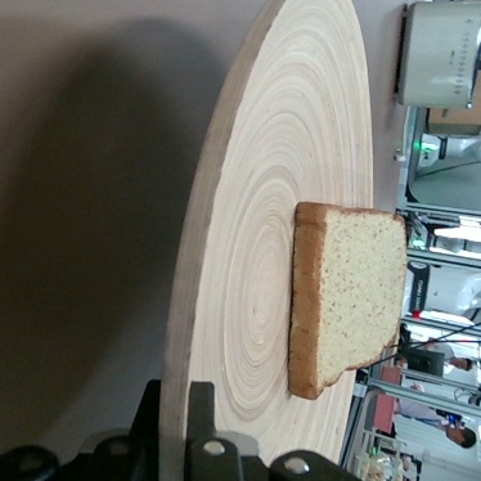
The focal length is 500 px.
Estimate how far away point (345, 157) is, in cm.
32.4
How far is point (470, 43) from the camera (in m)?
1.144
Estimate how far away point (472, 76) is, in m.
1.161
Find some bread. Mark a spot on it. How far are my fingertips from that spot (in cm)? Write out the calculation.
Where the fingertips would meet: at (178, 410), depth ≈ 16.4 cm
Bread: at (350, 251), depth ≈ 30.7 cm
Forward = object depth − fingertip depth = 30.7 − 16.4 = 14.3 cm
Right of the fingertips ≈ 9.7 cm
Down from the fingertips ≈ -4.4 cm
Straight-line distance = √(forward² + right² + down²) = √(14.3² + 9.7² + (-4.4)²) = 17.8 cm
